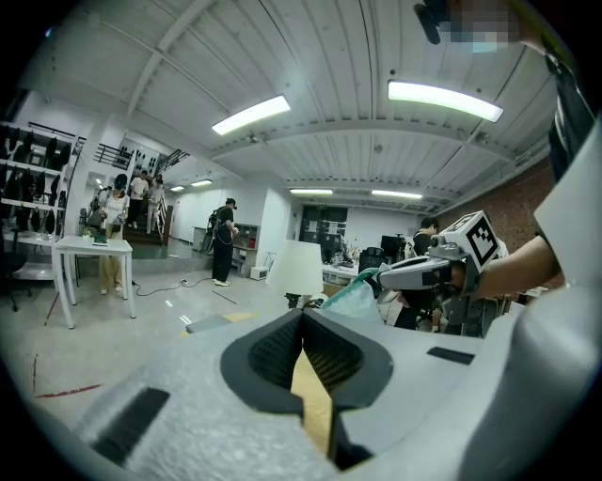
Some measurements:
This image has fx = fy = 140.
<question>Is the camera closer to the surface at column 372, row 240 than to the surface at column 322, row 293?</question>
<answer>nope</answer>
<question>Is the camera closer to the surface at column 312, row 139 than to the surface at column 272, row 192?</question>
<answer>yep</answer>
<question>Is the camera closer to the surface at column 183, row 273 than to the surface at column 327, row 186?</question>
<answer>yep</answer>
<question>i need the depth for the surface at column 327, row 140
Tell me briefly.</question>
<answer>Approximately 7.3 feet.</answer>
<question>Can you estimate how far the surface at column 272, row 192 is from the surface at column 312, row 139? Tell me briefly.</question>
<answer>About 6.3 feet, straight-line.</answer>
